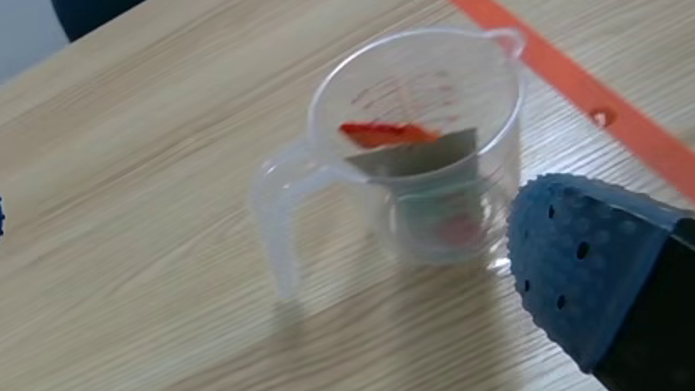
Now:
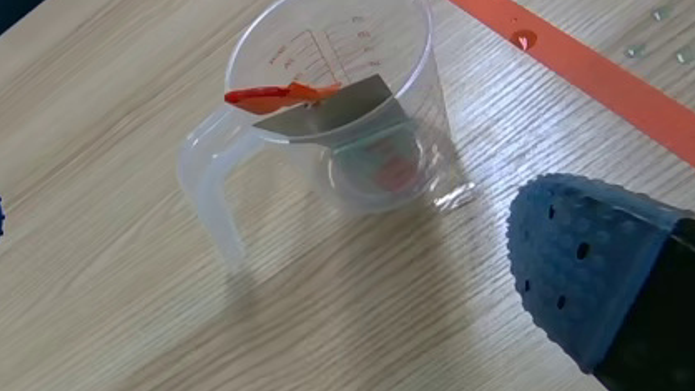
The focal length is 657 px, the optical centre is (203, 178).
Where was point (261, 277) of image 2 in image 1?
[311, 309]
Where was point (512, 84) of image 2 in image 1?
[586, 158]
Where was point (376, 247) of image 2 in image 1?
[431, 297]
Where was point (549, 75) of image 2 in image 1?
[625, 155]
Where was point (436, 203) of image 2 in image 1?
[494, 265]
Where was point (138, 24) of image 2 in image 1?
[214, 48]
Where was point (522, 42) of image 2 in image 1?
[600, 119]
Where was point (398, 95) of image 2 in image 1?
[479, 154]
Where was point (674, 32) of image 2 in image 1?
out of view
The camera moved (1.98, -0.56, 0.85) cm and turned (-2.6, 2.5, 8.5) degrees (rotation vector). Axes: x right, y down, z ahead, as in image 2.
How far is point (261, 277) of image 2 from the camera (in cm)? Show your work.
Same point in image 1: (311, 309)
Lens distortion: small
Without the rotation = (311, 309) rotated by (2.6, -2.5, -8.5) degrees = (297, 263)
Shift in x = 297 − 261 = 36 px
Pixels from centre = 297 − 203 = 94 px
Depth = (focal length × move right − pixels from centre × move ahead) / shift = (657 × 1.98 − 94 × 0.85) / 36 = (1300.86 − 79.9) / 36 = 1220.96 / 36 = 33.9 cm
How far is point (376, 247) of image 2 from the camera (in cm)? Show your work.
Same point in image 1: (431, 297)
Lens distortion: small
Without the rotation = (431, 297) rotated by (2.6, -2.5, -8.5) degrees = (411, 233)
Shift in x = 411 − 376 = 35 px
Pixels from centre = 411 − 203 = 208 px
Depth = (focal length × move right − pixels from centre × move ahead) / shift = (657 × 1.98 − 208 × 0.85) / 35 = (1300.86 − 176.8) / 35 = 1124.06 / 35 = 32.1 cm
